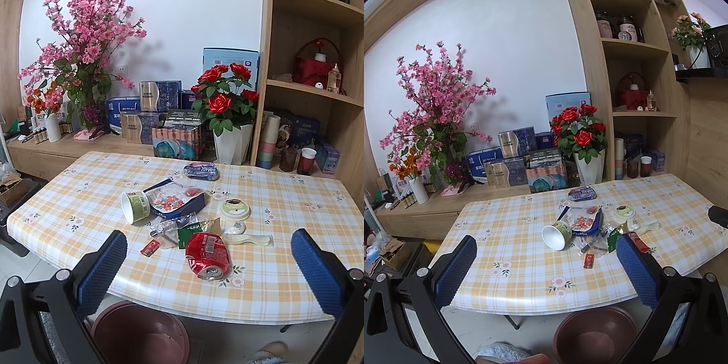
- range to the rose pot seen at (232, 145): 79.1 cm
- the crushed red can seen at (208, 255) distance to camera: 41.0 cm
- depth gap the pink blossom plant seen at (83, 45) vs the floral wrapper seen at (174, 199): 27.7 cm
